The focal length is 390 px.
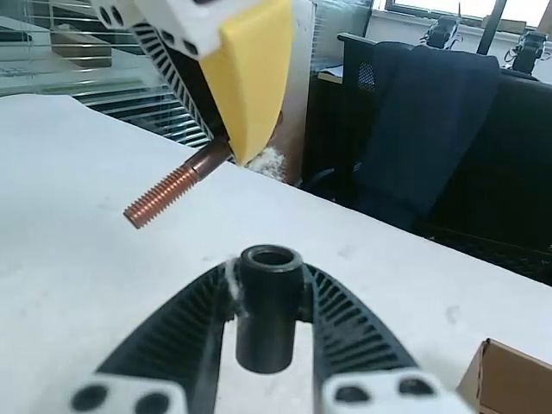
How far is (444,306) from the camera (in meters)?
0.329

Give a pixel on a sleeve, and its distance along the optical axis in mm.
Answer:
(267,302), 115 mm

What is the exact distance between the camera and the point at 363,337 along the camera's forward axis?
9.3cm

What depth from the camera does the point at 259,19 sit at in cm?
11.0

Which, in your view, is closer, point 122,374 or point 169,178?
point 122,374

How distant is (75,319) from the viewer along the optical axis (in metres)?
0.264

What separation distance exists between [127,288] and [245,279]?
21.5 cm

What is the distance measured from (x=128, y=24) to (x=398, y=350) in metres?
0.123

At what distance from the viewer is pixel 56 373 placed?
0.229 meters

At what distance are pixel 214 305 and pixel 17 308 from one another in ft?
0.762

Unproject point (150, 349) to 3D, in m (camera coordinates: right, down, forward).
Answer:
(-0.030, 0.032, 0.089)

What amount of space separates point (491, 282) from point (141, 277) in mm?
317

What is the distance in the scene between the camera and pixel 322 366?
8.4 centimetres

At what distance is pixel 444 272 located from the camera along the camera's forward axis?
36.9 centimetres

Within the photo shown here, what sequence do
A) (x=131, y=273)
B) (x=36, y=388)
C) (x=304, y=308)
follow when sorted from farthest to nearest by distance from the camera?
1. (x=131, y=273)
2. (x=36, y=388)
3. (x=304, y=308)

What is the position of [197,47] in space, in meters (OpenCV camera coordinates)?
(-0.023, -0.043, 0.104)

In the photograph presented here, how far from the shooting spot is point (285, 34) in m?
0.123

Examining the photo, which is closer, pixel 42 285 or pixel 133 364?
pixel 133 364
